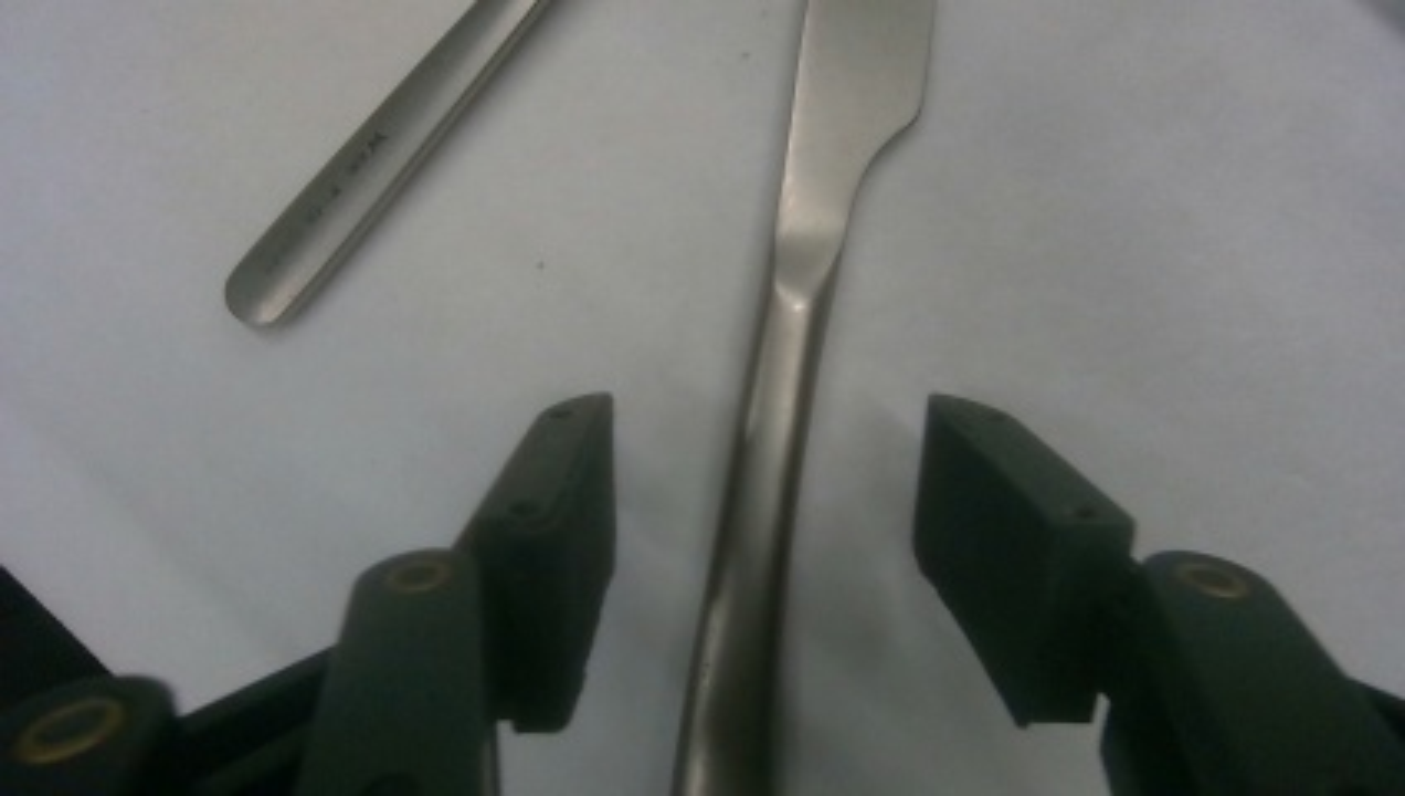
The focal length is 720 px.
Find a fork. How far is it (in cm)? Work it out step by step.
Position in the image: (372, 177)
Endpoints: (358, 129), (410, 174)
Size in the image = sqrt((410 - 358)^2 + (174 - 129)^2) = 69 px
True size ≈ 1.2 cm
Depth = focal length * true size / size in the image = 720 * 1.2 / 69 = 12.5 cm
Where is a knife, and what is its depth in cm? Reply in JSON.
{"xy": [780, 412], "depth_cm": 11.7}
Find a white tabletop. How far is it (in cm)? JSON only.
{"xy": [1161, 200], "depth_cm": 11.6}
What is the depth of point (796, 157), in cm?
11.9
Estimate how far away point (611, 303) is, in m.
0.119
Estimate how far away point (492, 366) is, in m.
0.120
